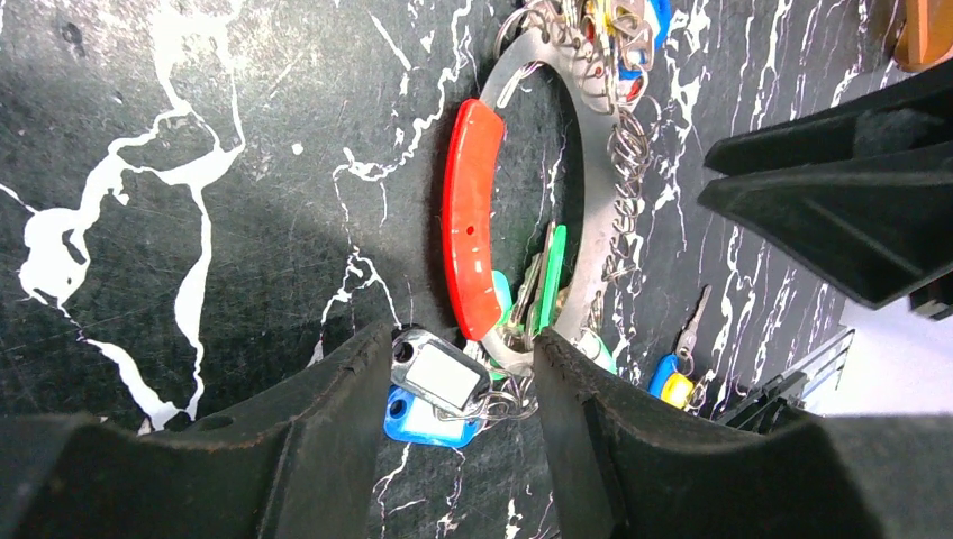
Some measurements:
With a reach of 5 inches from the fingertips, would the gripper be able to touch the silver key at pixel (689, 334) without moving the arm? Format: JSON -> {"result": false}
To reach the red grip, which way would the silver key need to slide across the image, right or left? Format: JSON -> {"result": "left"}
Is the silver key farther from the camera or closer to it than the red grip? Format: JSON -> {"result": "farther"}
